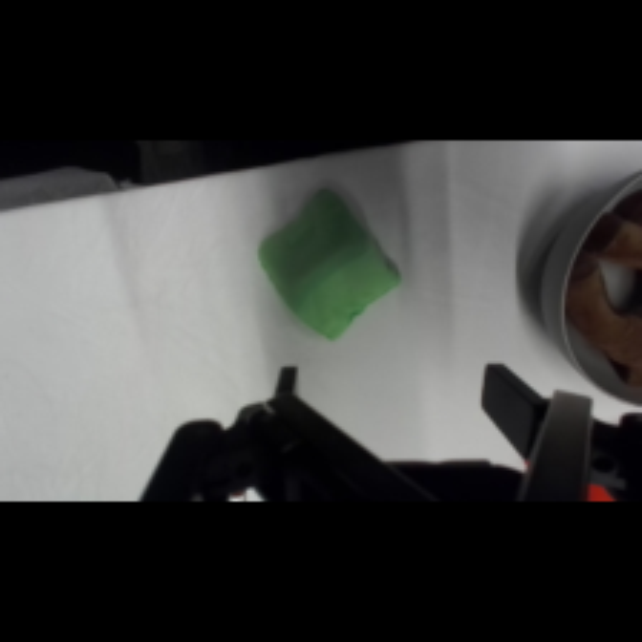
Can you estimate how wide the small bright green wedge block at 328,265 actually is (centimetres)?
Maybe 8.2 centimetres.
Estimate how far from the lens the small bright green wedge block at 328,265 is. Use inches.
I'd estimate 10.1 inches.
